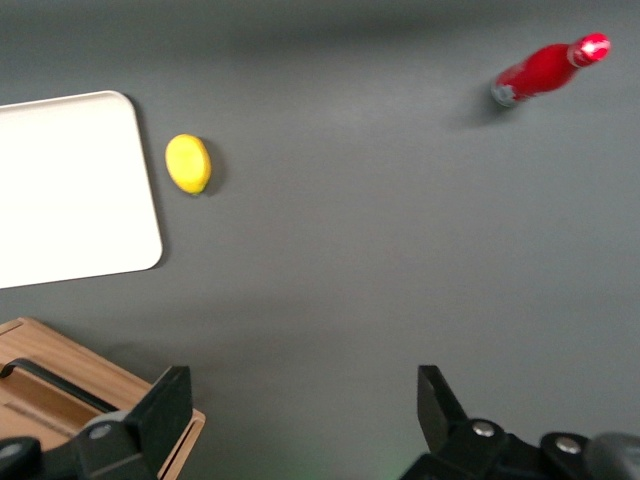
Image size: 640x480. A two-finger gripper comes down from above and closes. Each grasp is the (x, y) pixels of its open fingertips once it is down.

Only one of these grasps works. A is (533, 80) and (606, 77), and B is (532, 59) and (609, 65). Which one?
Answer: B

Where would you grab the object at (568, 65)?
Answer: [[569, 30], [573, 87]]

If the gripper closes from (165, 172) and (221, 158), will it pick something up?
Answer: Yes

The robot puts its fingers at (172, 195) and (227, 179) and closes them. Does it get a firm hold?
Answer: No

